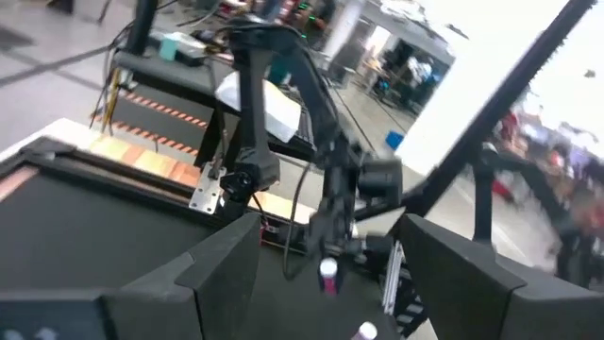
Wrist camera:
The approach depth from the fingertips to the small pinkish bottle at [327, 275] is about 29.2 cm.
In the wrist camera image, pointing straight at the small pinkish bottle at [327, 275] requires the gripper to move down.
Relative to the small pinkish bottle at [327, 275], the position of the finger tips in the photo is higher.
